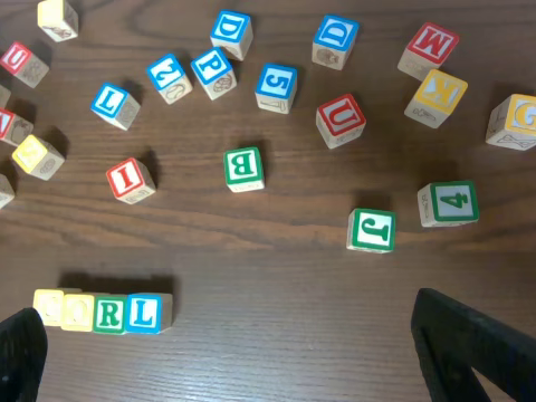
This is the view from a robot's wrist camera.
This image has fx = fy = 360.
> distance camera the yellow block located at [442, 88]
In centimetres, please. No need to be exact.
28 cm.
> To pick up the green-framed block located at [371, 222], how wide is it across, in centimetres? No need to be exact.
3 cm.
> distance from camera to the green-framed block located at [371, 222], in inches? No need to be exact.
11 in.
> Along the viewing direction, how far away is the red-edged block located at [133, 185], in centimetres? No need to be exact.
32 cm.
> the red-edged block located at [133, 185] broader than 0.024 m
Yes.
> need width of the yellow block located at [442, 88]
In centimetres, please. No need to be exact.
3 cm.
